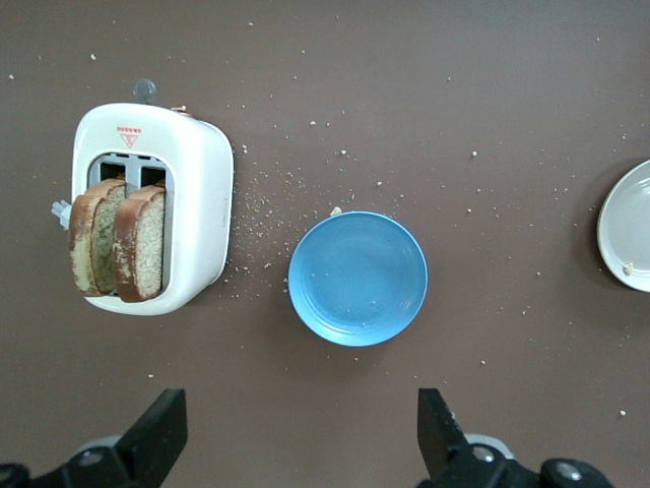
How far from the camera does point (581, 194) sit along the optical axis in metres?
0.560

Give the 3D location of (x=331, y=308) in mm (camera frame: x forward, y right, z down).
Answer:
(581, 5, 89)

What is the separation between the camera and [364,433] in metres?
0.624

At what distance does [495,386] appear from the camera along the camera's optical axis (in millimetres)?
613

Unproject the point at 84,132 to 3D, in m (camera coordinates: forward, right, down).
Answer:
(0.383, -0.239, -0.114)

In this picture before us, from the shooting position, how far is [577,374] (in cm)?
61.0

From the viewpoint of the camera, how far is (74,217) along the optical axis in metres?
0.331

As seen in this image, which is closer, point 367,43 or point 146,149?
point 146,149

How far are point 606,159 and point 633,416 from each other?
0.411m

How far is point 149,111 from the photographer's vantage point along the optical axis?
387mm

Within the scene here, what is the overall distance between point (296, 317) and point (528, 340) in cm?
35.7

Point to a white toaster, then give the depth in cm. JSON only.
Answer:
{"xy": [198, 193], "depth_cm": 41.2}

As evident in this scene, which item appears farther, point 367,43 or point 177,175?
point 367,43

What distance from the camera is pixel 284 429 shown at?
2.039ft

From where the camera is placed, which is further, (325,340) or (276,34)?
(325,340)

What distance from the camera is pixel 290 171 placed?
0.551m

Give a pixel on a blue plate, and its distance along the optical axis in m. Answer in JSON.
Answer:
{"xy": [358, 278], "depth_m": 0.574}

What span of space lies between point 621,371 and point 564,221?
26.3 centimetres

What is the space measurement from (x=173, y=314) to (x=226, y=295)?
87mm
